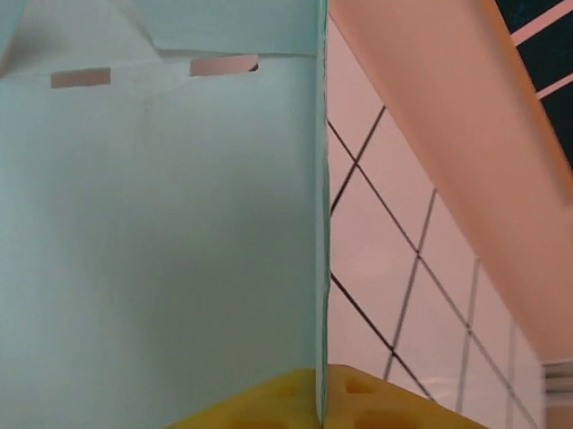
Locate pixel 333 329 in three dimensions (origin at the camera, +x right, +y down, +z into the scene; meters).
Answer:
(0.029, 0.070, 0.267)

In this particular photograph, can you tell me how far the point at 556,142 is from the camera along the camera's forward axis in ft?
1.31

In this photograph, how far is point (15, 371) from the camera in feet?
0.45

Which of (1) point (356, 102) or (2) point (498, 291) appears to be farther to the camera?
(2) point (498, 291)

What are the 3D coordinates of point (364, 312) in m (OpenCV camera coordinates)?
(0.052, 0.066, 0.295)

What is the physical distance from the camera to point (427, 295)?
36.6 cm

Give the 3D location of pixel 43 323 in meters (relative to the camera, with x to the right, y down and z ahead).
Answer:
(-0.076, 0.034, 0.143)

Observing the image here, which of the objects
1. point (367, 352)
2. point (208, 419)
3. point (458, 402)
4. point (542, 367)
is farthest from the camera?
point (542, 367)

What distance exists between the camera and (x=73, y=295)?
14.6 cm

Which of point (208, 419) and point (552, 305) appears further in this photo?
point (552, 305)

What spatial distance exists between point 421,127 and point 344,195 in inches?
6.56

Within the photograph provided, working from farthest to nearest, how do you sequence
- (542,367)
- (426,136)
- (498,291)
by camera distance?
(542,367) > (498,291) > (426,136)

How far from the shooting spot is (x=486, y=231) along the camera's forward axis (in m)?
0.48

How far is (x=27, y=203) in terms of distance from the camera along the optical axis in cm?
15.2

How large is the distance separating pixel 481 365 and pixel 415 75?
280 millimetres

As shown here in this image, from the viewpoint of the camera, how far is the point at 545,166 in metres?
0.42

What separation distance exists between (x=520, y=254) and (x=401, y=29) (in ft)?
0.91

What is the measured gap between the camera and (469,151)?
43.8 cm

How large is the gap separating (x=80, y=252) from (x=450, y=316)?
0.33 m

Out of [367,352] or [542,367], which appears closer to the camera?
[367,352]

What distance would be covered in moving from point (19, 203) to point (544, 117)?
0.41 meters

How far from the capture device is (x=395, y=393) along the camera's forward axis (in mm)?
75

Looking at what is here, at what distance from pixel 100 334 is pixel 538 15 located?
0.39m
